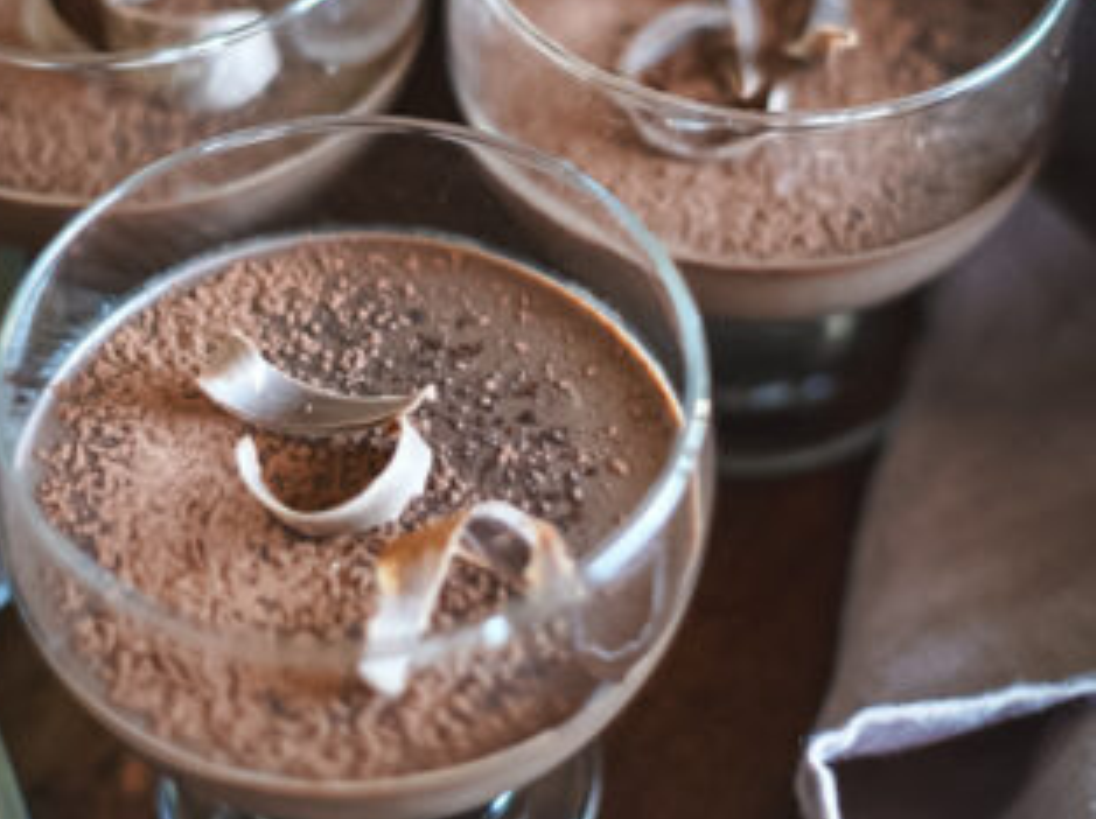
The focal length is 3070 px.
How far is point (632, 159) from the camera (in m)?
0.42
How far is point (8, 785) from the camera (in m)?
0.41
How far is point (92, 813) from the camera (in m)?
0.41
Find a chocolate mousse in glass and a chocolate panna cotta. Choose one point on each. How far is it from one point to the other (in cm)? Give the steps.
Chocolate mousse in glass: at (358, 519), depth ≈ 36.8 cm
Chocolate panna cotta: at (278, 582), depth ≈ 36.6 cm
Gap in the image plane ≈ 1.2 cm
Depth gap = 36.8 − 36.6 = 0.2 cm
Straight-line distance = √(gap in the image plane² + depth gap²) = √(1.2² + 0.2²) = 1.2 cm
